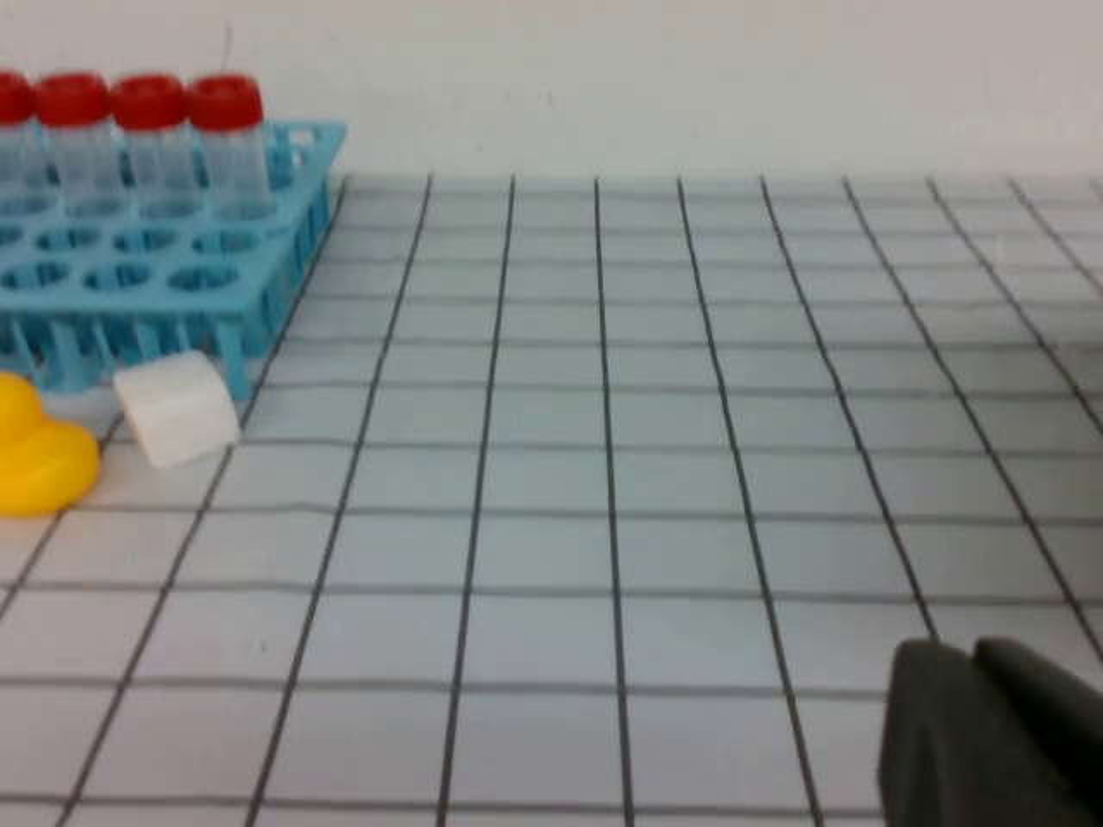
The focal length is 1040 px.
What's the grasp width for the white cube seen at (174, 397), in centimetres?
3.4 cm
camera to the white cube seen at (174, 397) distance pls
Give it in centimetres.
It's about 36.2 cm away.
